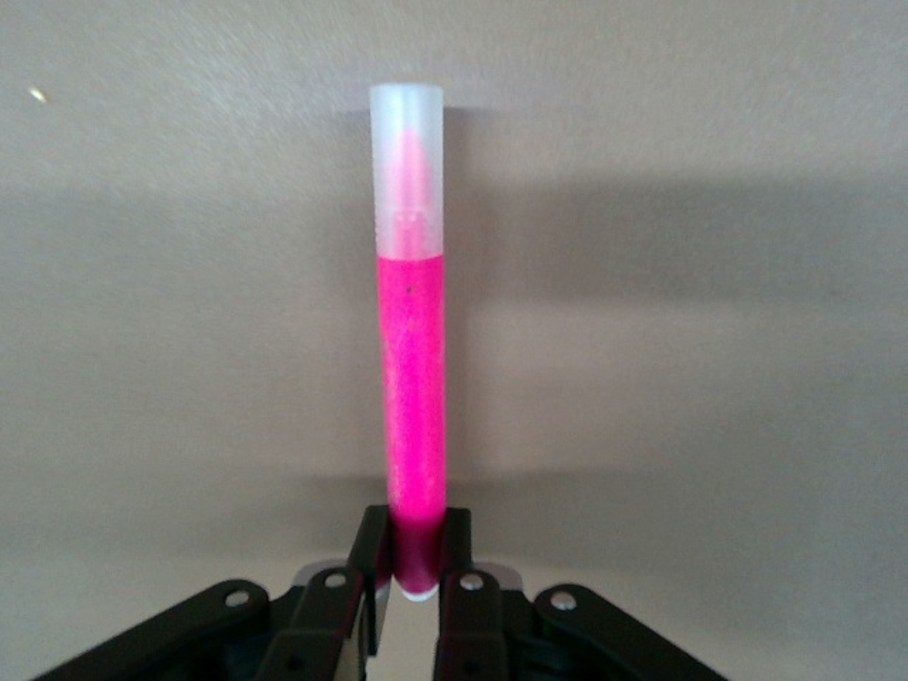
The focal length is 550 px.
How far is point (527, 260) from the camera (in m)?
0.144
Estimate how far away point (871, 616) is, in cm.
17.0
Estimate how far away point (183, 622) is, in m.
0.103
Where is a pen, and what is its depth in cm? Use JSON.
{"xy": [405, 107], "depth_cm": 11.0}
